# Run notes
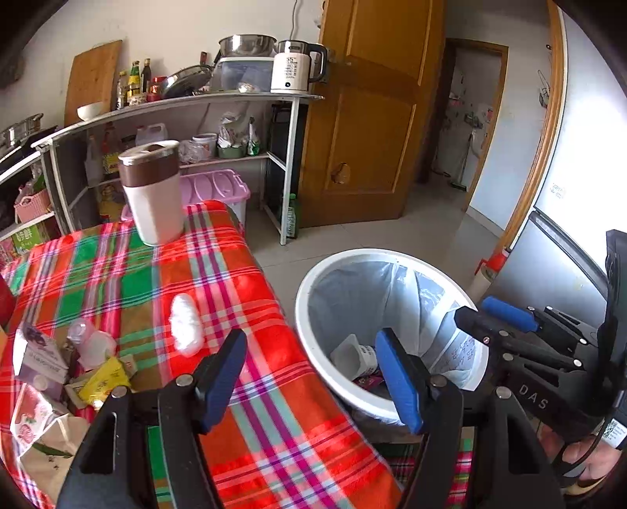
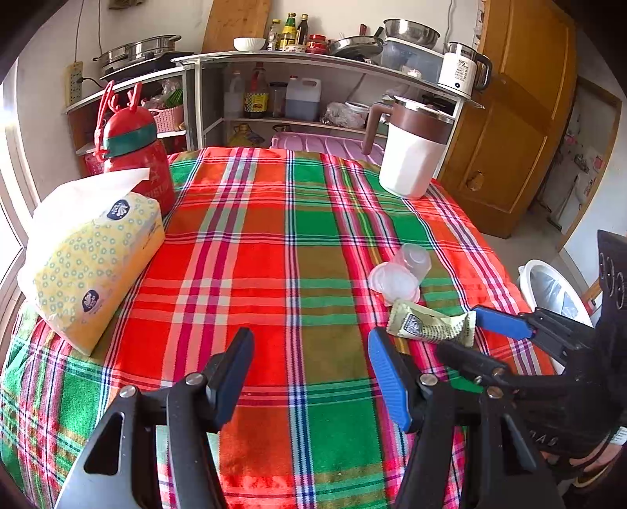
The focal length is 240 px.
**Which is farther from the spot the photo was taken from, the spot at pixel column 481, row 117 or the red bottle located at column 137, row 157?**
The spot at pixel column 481, row 117 is the farther one.

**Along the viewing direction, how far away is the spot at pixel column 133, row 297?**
156 mm, roughly.

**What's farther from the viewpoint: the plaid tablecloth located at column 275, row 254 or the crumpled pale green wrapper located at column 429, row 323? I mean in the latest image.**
Farther: the plaid tablecloth

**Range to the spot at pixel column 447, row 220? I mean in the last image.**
The spot at pixel column 447, row 220 sits about 291 mm away.

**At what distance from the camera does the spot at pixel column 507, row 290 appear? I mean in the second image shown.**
Its depth is about 213 mm.

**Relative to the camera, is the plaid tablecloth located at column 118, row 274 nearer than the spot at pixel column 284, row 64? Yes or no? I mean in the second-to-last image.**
yes

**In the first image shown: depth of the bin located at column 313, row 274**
Its depth is about 286 mm.

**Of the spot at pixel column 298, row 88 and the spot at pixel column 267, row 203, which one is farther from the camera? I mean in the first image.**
The spot at pixel column 267, row 203 lies farther out.

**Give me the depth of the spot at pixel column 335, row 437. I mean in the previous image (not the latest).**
Approximately 149 mm.

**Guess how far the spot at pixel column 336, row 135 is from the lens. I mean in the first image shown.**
Estimated at 1054 mm.

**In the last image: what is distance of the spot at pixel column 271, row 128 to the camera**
Somewhere near 1052 mm.

